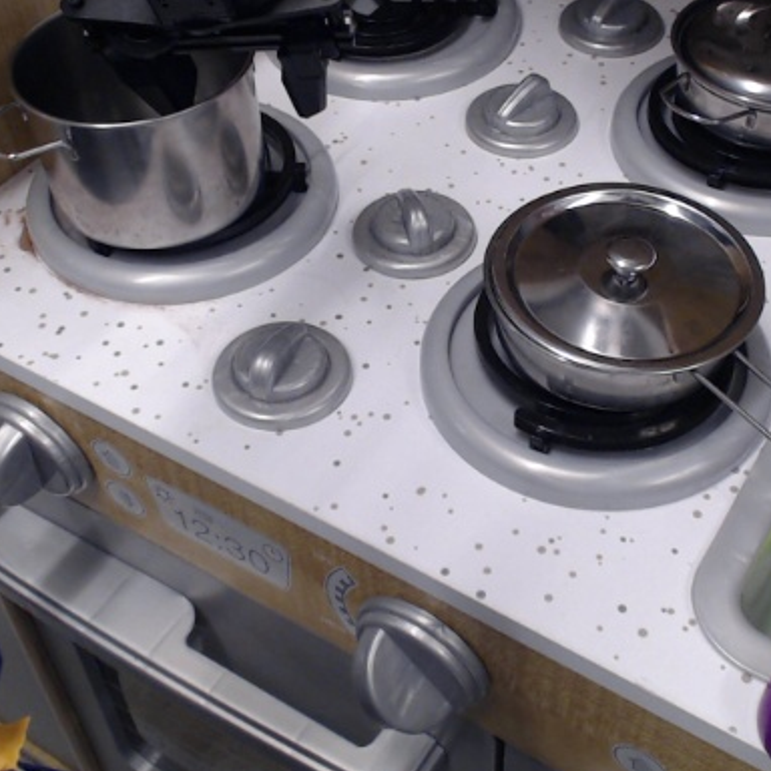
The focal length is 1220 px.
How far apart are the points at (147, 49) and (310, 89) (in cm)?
6.1
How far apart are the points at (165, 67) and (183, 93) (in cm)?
2.0
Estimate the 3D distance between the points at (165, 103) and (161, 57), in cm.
2.0
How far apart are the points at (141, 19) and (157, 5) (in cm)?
1.5
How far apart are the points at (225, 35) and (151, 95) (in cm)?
4.4
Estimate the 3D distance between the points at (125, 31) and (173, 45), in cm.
1.8
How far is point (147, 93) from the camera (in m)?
0.472
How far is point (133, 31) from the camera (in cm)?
45.0
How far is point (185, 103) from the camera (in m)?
0.495
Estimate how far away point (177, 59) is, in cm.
48.5
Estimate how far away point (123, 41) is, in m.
0.450
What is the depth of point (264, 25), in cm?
45.1
